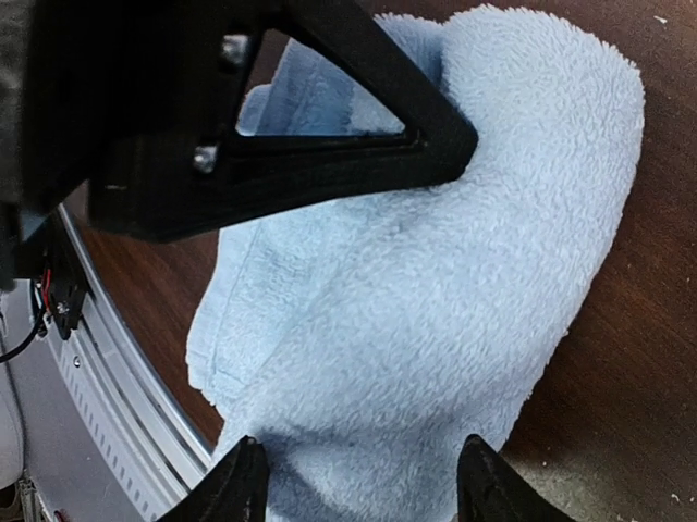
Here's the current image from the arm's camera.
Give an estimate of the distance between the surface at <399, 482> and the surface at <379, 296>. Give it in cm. Around 5.2 centimetres
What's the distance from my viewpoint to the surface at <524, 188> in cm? Around 7.9 centimetres
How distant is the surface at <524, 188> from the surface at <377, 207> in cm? Around 4.1 centimetres
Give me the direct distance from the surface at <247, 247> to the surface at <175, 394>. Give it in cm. Around 11.5 centimetres
